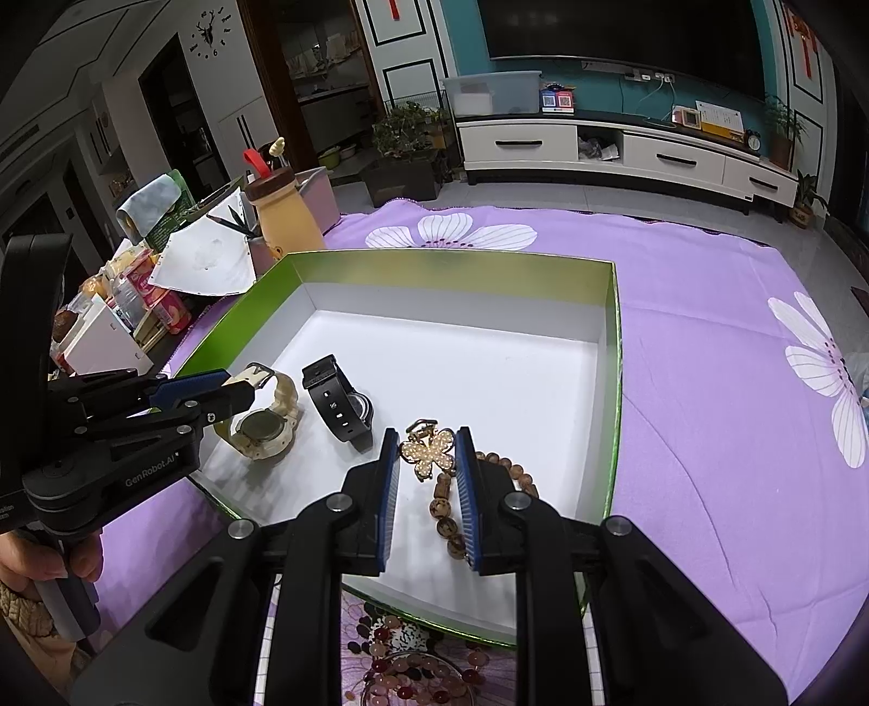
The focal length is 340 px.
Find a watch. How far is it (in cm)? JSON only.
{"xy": [345, 410], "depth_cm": 17.6}
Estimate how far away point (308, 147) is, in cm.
226.6
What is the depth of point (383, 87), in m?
1.560
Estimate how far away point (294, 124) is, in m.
2.036
